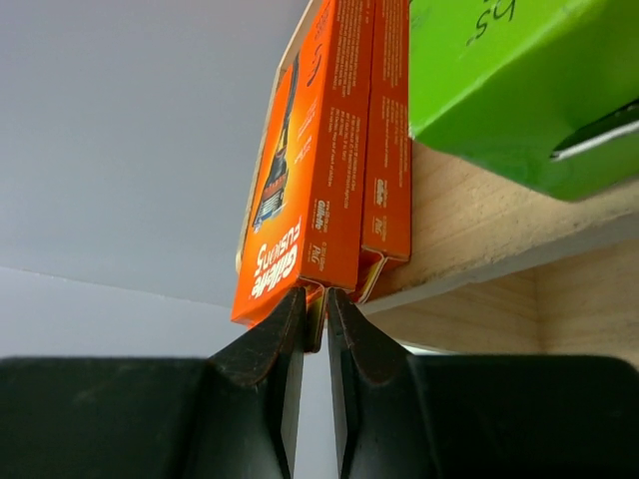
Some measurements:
I want to know how far the spot at (37, 16) is from the camera. [cm] Answer in a sentence.
From the look of it, the spot at (37, 16) is 32.8cm from the camera.

Which of the spot at (51, 81) and the spot at (166, 260) is the camera farther from? Answer in a sentence.
In this photo, of the spot at (51, 81) and the spot at (166, 260), the more distant one is the spot at (166, 260).

Depth to the spot at (59, 194), please. [cm] Tell me briefly.
The camera is separated from the spot at (59, 194) by 55.9cm.

So how far away from us is the spot at (305, 223) in this picture in cm? Answer in a sentence.
The camera sees the spot at (305, 223) at a depth of 15.0cm.

i need the depth for the spot at (72, 306)
[cm] Answer in a sentence.
The spot at (72, 306) has a depth from the camera of 80.2cm.

how far away is the spot at (228, 274) from the camera in this shot
[cm] Answer in a sentence.
From the viewpoint of this photo, the spot at (228, 274) is 78.2cm away.

The spot at (305, 223) is how far from the spot at (72, 306) in cm? Answer in a sentence.
The distance separating the spot at (72, 306) and the spot at (305, 223) is roughly 83.5cm.

